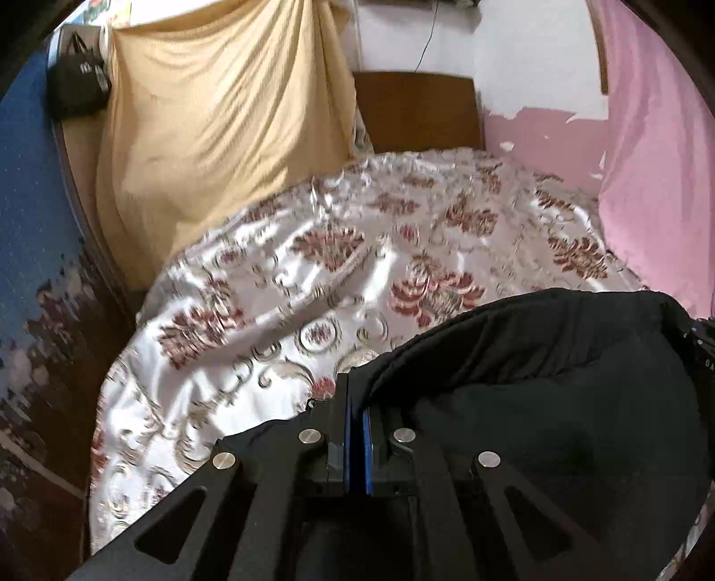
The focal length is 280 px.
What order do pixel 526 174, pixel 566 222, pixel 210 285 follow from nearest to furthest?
pixel 210 285
pixel 566 222
pixel 526 174

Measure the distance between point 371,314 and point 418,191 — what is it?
63.1 centimetres

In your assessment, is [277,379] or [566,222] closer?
[277,379]

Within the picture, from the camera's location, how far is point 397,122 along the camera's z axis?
116.5 cm

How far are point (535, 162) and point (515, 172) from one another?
0.285m

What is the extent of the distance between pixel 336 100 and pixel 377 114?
0.227 meters

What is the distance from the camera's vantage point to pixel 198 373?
307 mm

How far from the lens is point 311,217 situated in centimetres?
61.9

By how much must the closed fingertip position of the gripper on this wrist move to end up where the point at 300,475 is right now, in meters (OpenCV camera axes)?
(-0.013, 0.008, -0.069)

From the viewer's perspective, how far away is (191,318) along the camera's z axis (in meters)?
0.362

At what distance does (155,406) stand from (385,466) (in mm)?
335

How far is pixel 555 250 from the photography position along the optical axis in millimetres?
502

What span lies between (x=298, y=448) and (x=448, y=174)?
3.746 feet

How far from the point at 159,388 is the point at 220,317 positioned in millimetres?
137

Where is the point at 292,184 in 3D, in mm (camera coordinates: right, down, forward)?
(-207, -436, 857)

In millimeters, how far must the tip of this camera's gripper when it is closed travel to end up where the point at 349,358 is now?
206

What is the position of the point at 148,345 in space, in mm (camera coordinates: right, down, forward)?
(-283, 47, 303)

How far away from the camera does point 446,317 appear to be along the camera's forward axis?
1.281ft

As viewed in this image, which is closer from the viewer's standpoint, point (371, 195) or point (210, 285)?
point (210, 285)

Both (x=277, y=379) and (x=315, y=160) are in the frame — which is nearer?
(x=277, y=379)

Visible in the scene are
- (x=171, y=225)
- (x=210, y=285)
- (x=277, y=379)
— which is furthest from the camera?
(x=171, y=225)

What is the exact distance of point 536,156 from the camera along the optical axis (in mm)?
938

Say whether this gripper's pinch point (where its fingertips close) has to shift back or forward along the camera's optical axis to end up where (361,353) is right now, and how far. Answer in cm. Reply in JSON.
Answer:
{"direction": "forward", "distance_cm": 20.9}

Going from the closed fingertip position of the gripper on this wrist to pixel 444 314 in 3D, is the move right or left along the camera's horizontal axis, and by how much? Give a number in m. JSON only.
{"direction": "right", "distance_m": 0.138}

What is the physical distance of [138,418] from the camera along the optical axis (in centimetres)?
24.5

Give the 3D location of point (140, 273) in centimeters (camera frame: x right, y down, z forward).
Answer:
(-86.9, -15.4, 87.1)

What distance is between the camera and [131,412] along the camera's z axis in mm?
250
